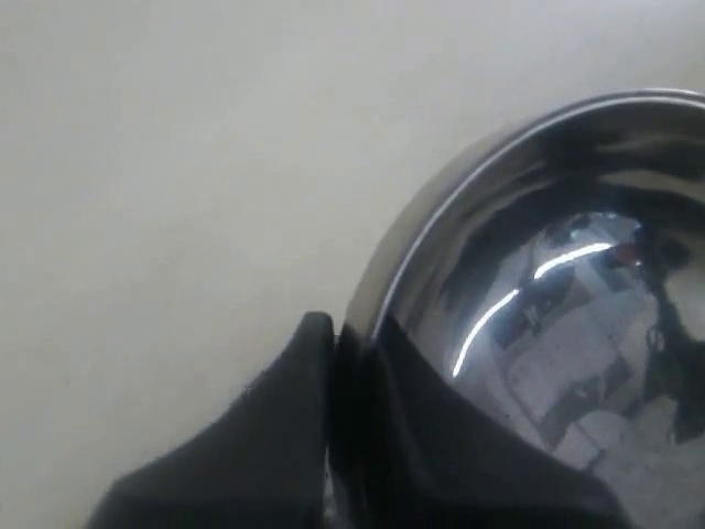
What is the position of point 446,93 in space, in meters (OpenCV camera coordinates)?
(0.061, -0.094, 0.347)

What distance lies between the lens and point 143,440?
0.28 meters

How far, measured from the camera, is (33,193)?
28.8 cm

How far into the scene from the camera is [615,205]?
16.6 centimetres

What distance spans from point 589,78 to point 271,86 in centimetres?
21.5

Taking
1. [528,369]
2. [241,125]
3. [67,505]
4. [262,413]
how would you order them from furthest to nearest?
[241,125], [67,505], [528,369], [262,413]

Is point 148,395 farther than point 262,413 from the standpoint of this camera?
Yes

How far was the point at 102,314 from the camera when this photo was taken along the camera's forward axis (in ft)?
0.94

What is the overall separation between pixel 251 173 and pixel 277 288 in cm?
6.8

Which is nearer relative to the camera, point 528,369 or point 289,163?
point 528,369

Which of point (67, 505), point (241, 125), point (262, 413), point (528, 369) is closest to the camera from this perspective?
point (262, 413)

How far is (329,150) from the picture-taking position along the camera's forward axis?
1.065 feet

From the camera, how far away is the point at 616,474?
161 mm

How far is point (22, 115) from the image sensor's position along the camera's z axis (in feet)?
0.96

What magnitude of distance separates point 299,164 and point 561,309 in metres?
0.19

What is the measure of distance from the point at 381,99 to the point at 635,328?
8.51 inches

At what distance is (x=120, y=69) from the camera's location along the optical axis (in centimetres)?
30.8

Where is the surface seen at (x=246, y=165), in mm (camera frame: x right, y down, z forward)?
(-60, -43, 313)

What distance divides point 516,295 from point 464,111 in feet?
0.69

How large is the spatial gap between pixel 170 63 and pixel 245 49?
0.04 m

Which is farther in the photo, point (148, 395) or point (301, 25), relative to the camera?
point (301, 25)

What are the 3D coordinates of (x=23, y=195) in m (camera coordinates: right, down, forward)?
(-0.171, -0.023, 0.287)

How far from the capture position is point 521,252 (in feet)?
0.53
